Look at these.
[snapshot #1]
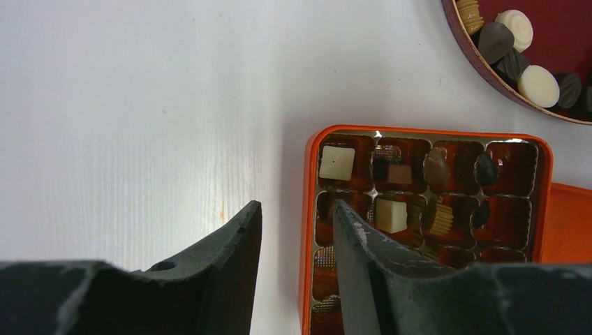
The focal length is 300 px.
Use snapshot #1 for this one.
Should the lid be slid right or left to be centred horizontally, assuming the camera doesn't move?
left
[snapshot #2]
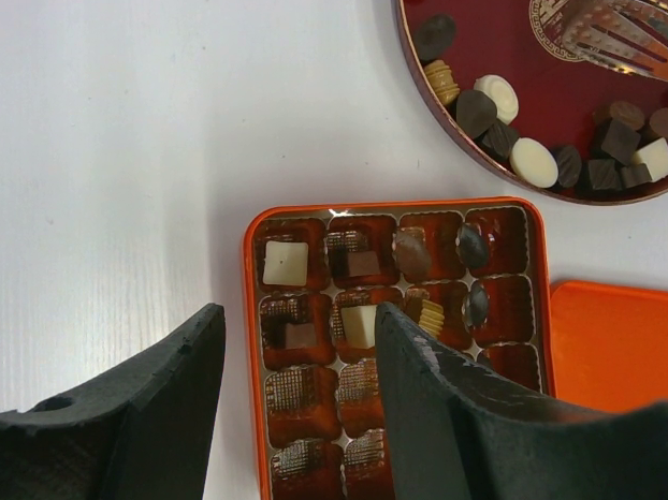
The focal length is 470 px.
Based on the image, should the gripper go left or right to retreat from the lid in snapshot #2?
left
